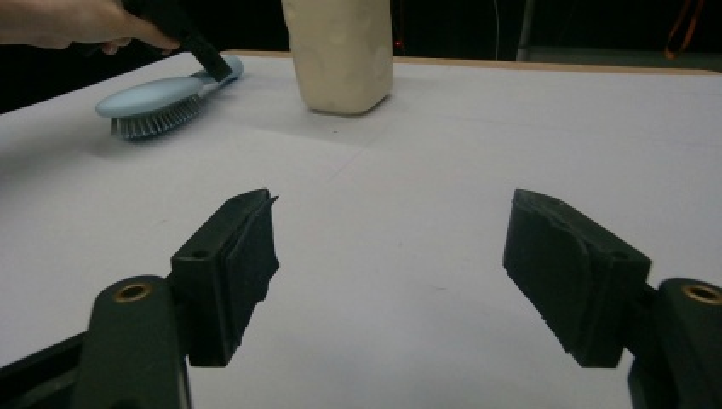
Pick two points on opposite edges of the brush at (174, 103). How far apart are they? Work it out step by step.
True span ~ 4.5 cm
Opposite edges: (166, 79), (181, 123)
Span in pixels = sqrt((181 - 166)**2 + (123 - 79)**2) = 46 px
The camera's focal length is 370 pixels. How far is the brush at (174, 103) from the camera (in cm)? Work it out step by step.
Depth = focal length * true span / span in pixels = 370 * 4.5 / 46 = 36.2 cm
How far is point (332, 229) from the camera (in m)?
0.23
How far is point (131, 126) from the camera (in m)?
0.36
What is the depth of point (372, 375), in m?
0.15
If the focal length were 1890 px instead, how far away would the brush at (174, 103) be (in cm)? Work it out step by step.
Depth = focal length * true span / span in pixels = 1890 * 4.5 / 46 = 184.9 cm
